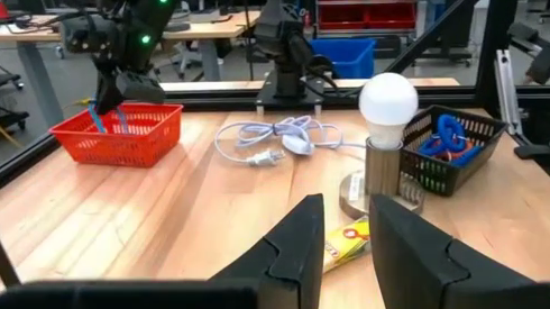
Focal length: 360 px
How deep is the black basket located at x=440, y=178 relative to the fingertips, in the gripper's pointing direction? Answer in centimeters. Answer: Roughly 29 cm.
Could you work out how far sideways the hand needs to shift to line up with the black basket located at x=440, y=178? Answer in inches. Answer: Right by 5 in.
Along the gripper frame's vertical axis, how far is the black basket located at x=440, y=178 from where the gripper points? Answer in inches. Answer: Down by 5 in.
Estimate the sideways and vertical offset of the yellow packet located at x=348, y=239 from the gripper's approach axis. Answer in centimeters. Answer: Right by 2 cm and down by 14 cm.
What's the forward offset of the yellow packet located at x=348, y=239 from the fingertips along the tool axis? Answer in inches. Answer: Roughly 8 in.
